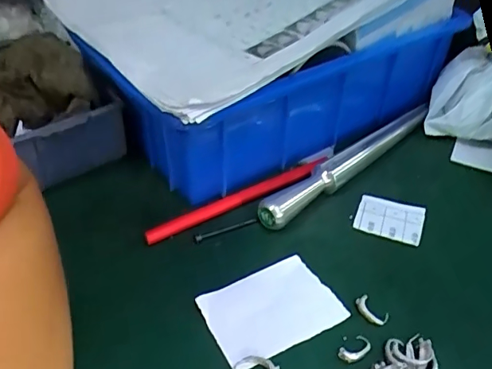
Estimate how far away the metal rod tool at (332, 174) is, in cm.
37.7
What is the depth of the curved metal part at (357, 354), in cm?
27.1
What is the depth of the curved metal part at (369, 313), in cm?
28.9
